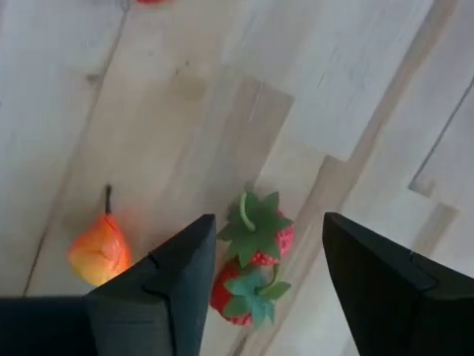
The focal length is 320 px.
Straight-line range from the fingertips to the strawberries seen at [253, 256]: 61 millimetres.
